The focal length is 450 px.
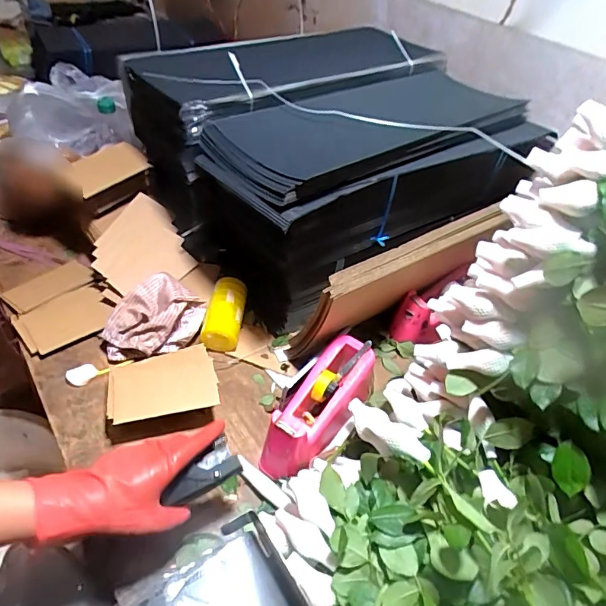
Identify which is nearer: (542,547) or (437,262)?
(542,547)

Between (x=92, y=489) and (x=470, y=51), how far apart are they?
1.001 metres

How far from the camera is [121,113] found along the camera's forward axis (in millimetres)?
991

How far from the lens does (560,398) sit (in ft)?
1.636

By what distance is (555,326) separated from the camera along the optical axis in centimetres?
51.8

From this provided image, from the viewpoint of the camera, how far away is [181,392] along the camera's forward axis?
631 mm

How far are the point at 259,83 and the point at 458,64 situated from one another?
0.471 metres

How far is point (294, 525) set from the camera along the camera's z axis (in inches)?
19.87

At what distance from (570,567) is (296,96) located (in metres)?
0.722

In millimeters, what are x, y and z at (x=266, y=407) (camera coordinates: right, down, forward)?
(-56, 159, 691)

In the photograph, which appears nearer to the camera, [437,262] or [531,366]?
[531,366]

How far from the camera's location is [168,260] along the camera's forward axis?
2.694 ft

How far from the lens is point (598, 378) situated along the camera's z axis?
1.565ft

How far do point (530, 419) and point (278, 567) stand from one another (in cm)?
33.0

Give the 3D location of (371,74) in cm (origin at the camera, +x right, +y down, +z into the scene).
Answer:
(11.8, -39.4, 77.8)

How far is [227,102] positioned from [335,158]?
18.8cm

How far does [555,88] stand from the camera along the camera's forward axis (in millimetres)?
814

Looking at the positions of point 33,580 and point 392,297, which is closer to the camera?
point 33,580

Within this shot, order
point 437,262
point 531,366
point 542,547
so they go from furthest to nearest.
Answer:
point 437,262 > point 531,366 > point 542,547

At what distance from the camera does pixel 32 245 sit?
92.7 centimetres

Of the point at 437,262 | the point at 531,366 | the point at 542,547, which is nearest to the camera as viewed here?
the point at 542,547

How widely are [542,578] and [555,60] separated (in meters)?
0.810

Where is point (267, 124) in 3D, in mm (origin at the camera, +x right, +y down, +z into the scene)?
(-56, -277, 701)
